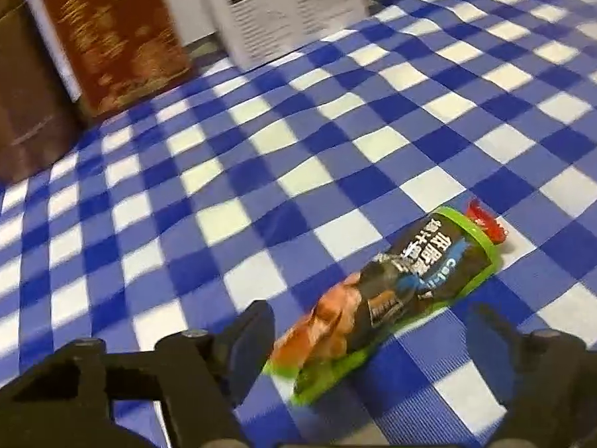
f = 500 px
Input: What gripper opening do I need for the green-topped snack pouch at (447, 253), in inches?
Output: My estimate is 1.1 inches.
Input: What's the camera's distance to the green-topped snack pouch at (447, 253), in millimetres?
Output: Roughly 208 millimetres from the viewpoint.
